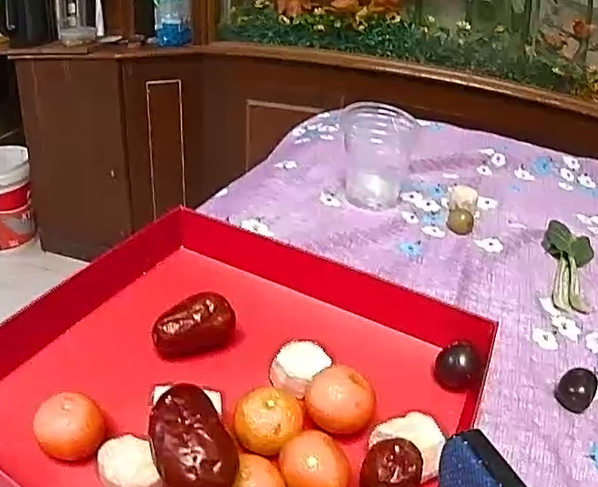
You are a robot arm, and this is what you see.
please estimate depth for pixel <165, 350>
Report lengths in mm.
Roughly 289 mm from the viewpoint.
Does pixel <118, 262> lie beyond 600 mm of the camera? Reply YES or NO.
NO
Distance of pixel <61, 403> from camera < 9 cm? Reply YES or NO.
NO
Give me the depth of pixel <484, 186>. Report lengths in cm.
Roughly 60.0 cm from the viewpoint.
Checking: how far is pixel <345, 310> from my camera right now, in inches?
Roughly 14.1 in.
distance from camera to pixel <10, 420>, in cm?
23.5 cm from the camera.
